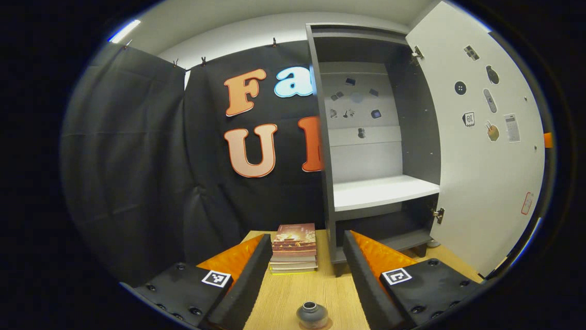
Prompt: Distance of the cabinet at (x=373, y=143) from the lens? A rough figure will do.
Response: 66 cm, roughly.

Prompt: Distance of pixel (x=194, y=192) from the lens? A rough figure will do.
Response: 92 cm, roughly.

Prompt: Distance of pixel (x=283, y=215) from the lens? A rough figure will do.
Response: 94 cm, roughly.

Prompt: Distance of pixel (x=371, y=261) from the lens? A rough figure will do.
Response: 9 cm, roughly.

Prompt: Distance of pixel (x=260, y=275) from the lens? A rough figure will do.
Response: 10 cm, roughly.

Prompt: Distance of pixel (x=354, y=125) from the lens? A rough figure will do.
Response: 67 cm, roughly.

